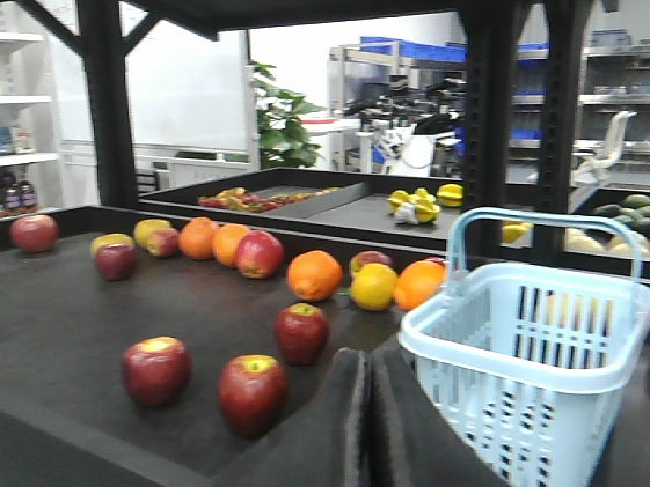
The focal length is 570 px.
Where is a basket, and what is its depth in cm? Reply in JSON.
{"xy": [537, 418], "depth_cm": 48.2}
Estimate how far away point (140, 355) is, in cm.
67.0
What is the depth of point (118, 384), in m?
0.75
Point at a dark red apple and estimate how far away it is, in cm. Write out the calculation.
Location: (258, 256)
Opposite edges: (244, 276), (271, 235)
Span in the image = √((271 − 244)² + (276 − 235)²) = 49 px
Physical span ≈ 9.8 cm
Depth = focal length × physical span ÷ span in the image = 570 × 9.8 ÷ 49 = 114.0 cm
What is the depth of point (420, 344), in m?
0.51
